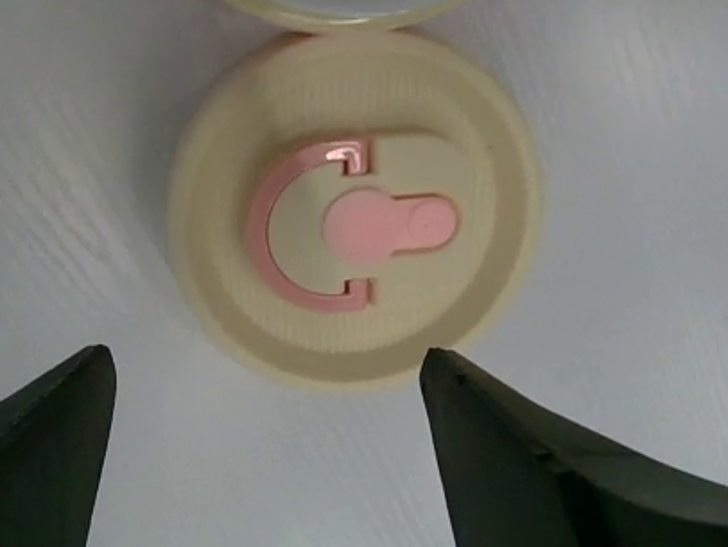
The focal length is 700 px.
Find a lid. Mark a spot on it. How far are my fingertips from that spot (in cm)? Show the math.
Where the fingertips would meet: pixel (273, 368), depth ≈ 14.9 cm
Lid: pixel (354, 203), depth ≈ 20.9 cm
Forward = object depth − fingertip depth = 20.9 − 14.9 = 6.0 cm
Right of the fingertips ≈ 2.3 cm
Down from the fingertips ≈ -4.1 cm
Straight-line distance = √(forward² + right² + down²) = √(6.0² + 2.3² + (-4.1)²) = 7.6 cm
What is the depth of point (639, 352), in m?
0.264
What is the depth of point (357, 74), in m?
0.197
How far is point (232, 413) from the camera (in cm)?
25.1
